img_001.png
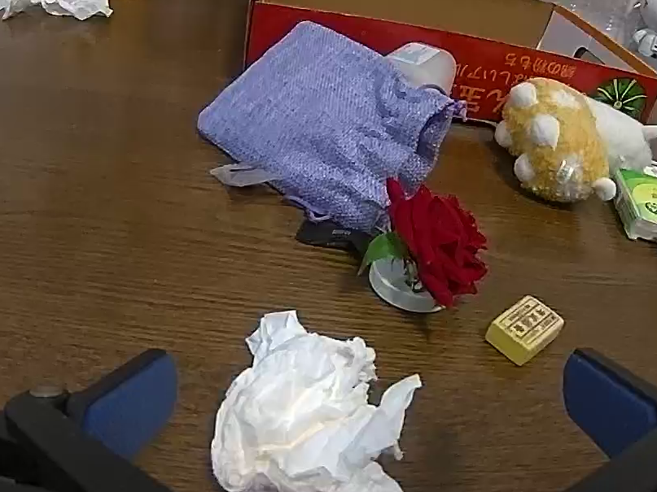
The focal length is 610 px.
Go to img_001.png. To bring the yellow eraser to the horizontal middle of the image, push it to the left.
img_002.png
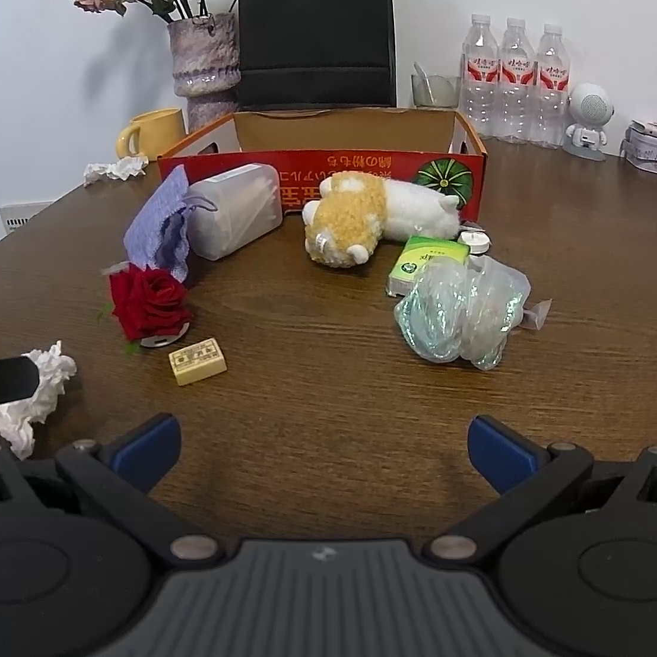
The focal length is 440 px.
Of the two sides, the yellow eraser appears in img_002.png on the left.
